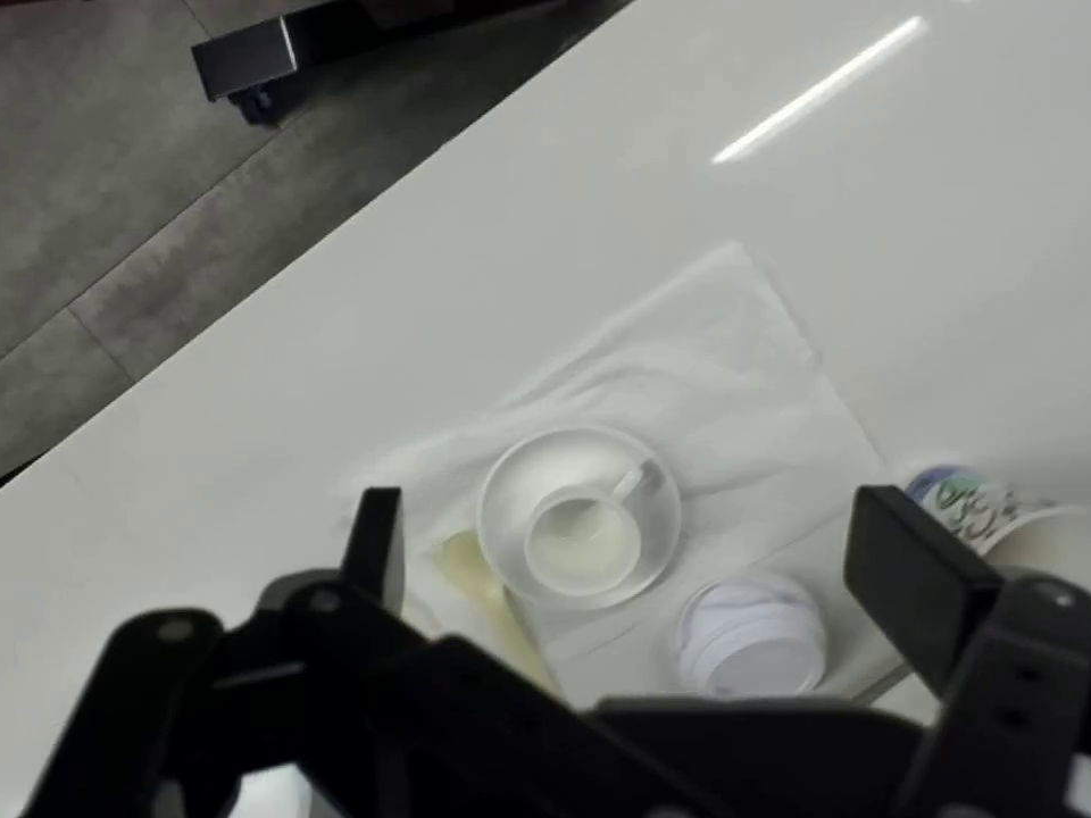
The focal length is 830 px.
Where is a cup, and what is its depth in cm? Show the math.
Location: (582, 541)
Opposite edges: (524, 555), (638, 525)
Size in pixels = sqrt((638 - 524)^2 + (555 - 525)^2) = 118 px
Real size ≈ 6.6 cm
Distance from the camera = focal length * real size / size in pixels = 830 * 6.6 / 118 = 46.4 cm
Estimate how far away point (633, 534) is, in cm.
46.5
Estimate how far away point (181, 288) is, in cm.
150.0
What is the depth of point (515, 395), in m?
0.486
